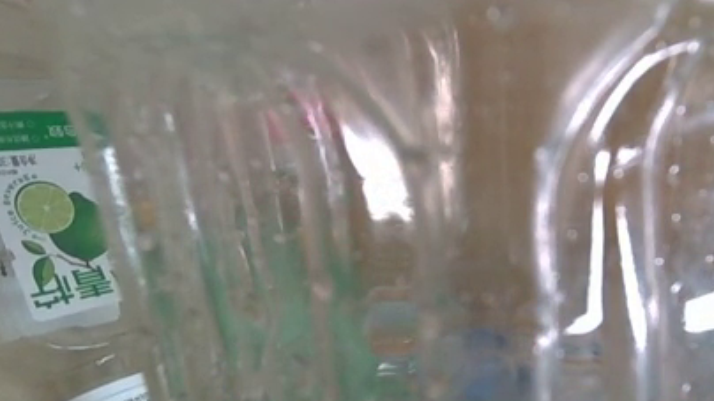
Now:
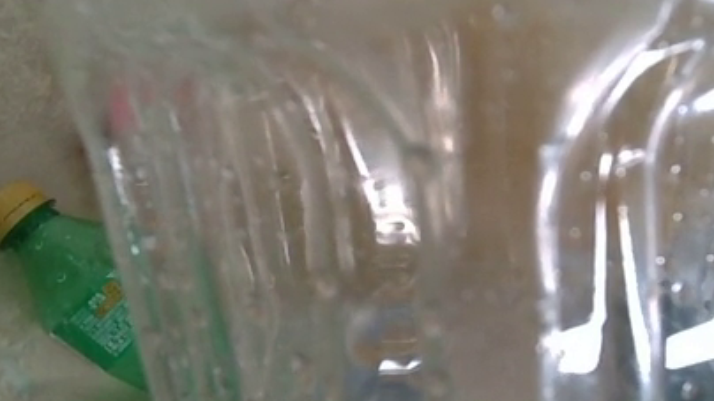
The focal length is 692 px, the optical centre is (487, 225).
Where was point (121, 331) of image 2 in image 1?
hidden
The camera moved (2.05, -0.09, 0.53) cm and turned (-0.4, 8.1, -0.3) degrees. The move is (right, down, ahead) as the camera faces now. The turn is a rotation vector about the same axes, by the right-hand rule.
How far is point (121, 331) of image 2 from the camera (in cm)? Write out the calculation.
Match in image 1: hidden, so can't triangulate
Estimated depth ≈ 32.2 cm
